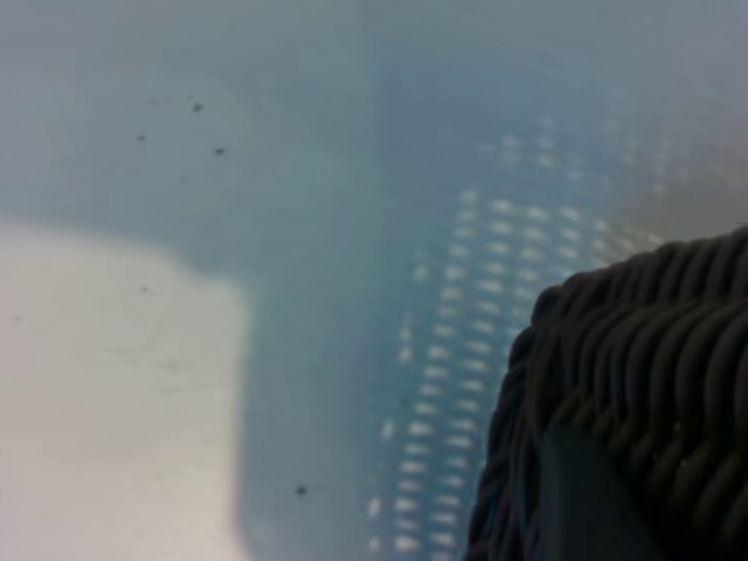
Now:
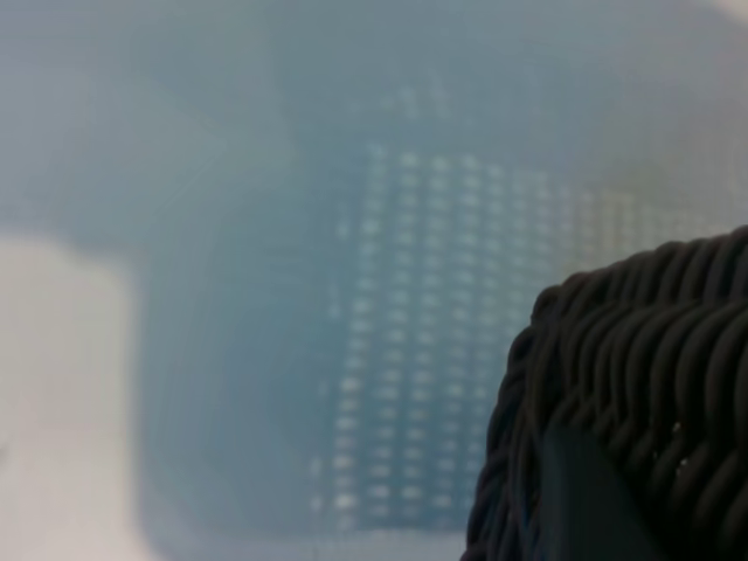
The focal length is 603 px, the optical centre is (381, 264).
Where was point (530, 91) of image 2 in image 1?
out of view
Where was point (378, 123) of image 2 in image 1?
out of view
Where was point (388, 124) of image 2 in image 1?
out of view
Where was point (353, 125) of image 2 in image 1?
out of view
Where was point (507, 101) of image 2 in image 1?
out of view
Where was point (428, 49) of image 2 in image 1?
out of view
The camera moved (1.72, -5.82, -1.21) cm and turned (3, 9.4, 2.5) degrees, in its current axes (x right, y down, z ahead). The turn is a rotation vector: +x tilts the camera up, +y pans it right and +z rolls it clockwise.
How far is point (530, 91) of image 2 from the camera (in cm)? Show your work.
Same point in image 1: out of view, so can't triangulate
Estimated depth ≈ 27.9 cm
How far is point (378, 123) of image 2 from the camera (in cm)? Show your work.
Same point in image 1: out of view, so can't triangulate
Estimated depth ≈ 26.0 cm
